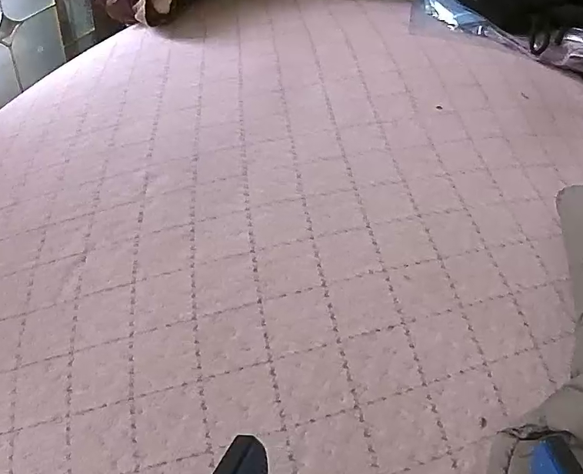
The estimated depth of the point at [188, 32] from the camera is 48.8 cm.
The camera depth at the point at [248, 414] is 20.4 cm.
The estimated depth of the point at [144, 48] from the camera is 47.4 cm.
Weighing the point at [159, 355] against the point at [222, 111] for camera distance, the nearer is the point at [159, 355].
The point at [221, 105] is at a depth of 38.6 cm.
From where the picture was taken, the point at [231, 98] is about 39.4 cm away.
